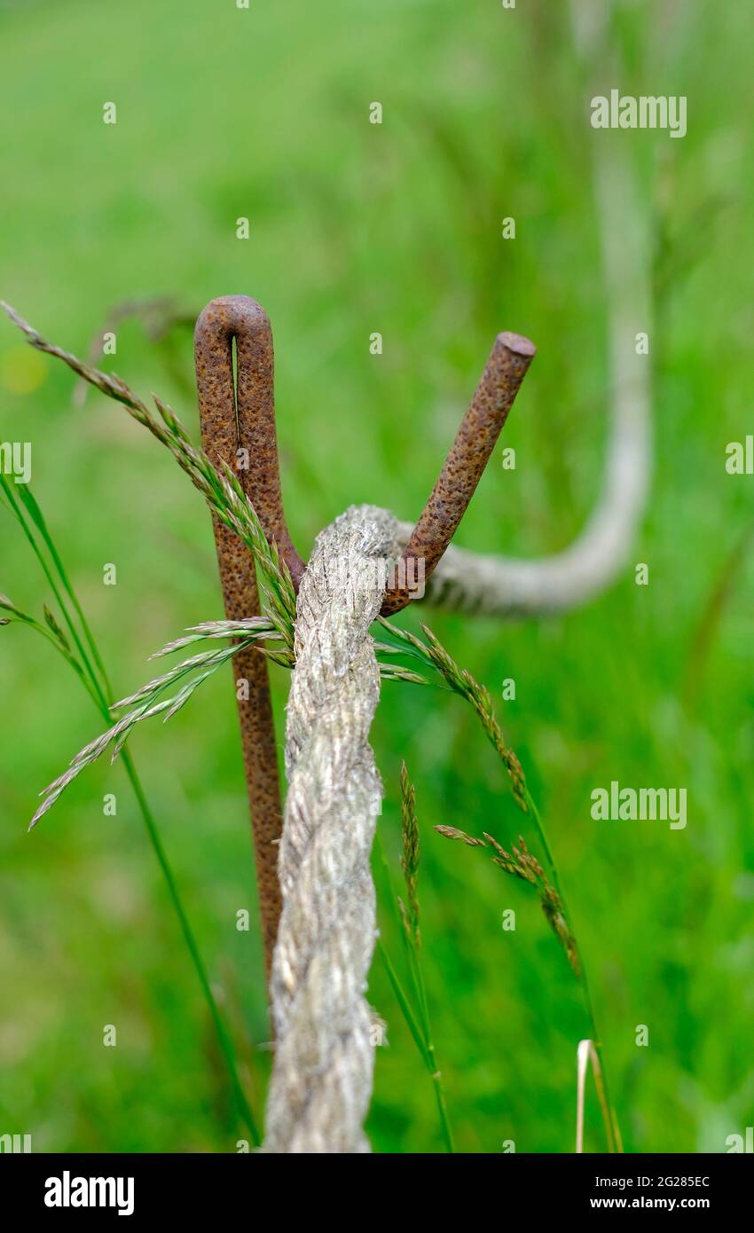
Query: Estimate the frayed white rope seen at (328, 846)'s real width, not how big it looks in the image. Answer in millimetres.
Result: About 21 mm.
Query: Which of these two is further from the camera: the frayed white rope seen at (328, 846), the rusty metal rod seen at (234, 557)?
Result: The rusty metal rod.
